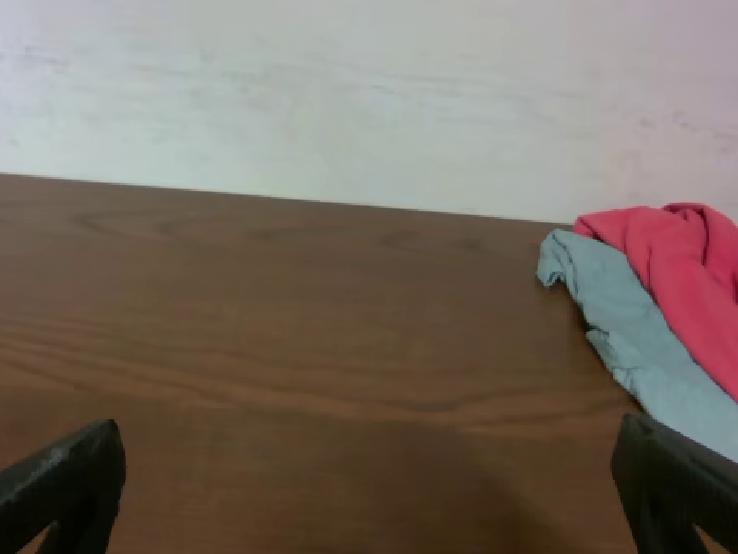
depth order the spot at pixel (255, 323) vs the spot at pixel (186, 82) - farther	spot at pixel (186, 82)
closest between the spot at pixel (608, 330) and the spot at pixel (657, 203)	spot at pixel (608, 330)
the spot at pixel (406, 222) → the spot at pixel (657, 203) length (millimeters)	294
